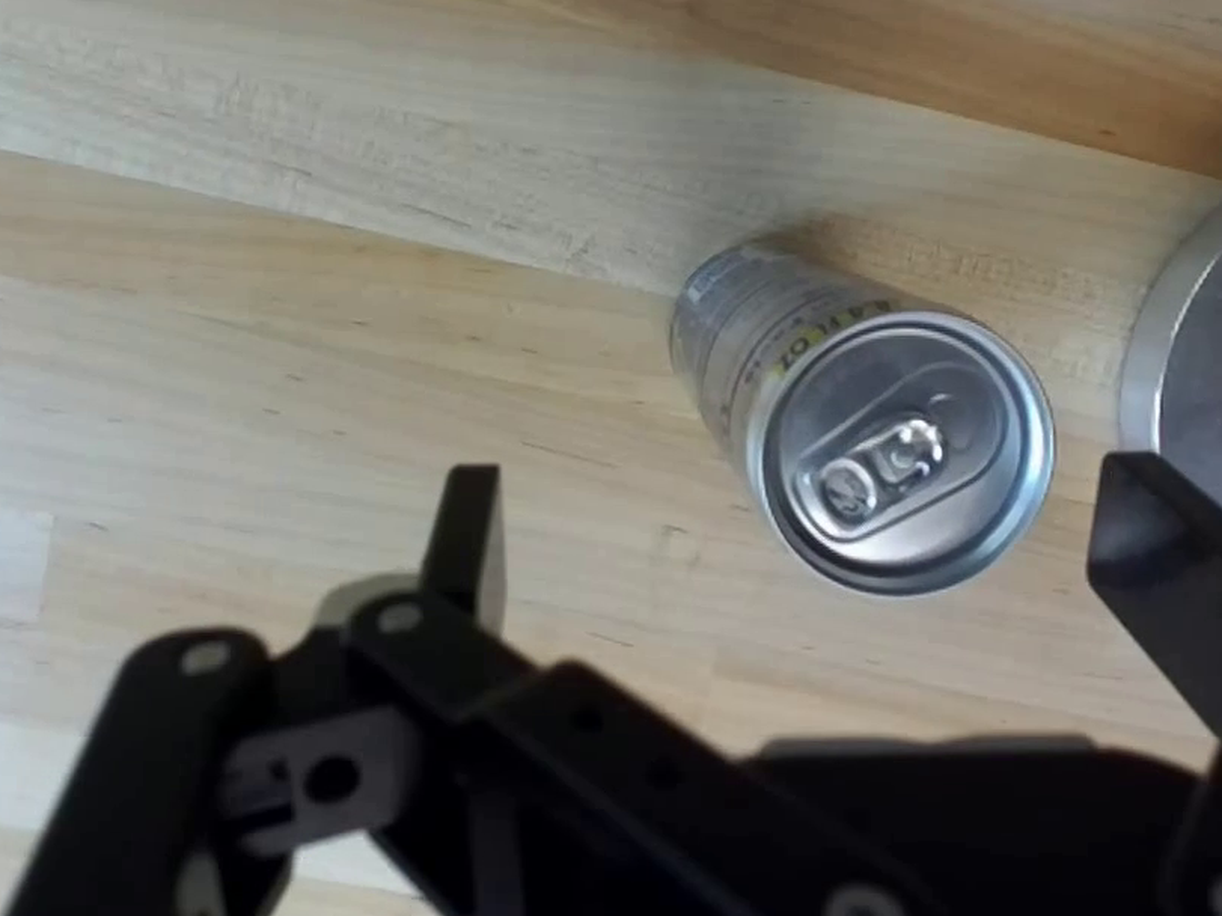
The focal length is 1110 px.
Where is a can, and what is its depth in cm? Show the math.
Position in the image: (877, 419)
Opposite edges: (803, 560), (898, 292)
Apparent size = √((898 − 803)² + (560 − 292)²) = 284 px
Physical size ≈ 5.0 cm
Distance from the camera = focal length × physical size / apparent size = 1110 × 5.0 / 284 = 19.5 cm
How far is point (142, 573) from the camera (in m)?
0.335
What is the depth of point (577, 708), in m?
0.094
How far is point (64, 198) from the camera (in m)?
0.313
